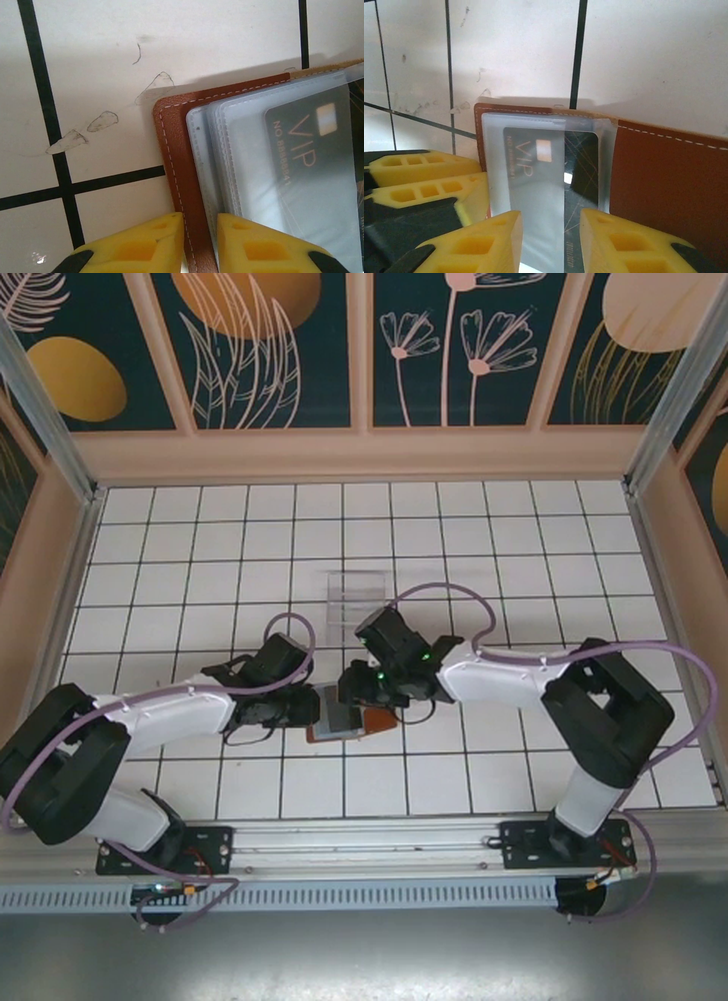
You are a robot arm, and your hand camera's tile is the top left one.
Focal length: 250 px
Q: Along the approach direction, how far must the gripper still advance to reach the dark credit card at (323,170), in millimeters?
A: 12 millimeters
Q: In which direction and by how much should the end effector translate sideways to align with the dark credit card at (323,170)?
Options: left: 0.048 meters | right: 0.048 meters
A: right: 0.048 meters
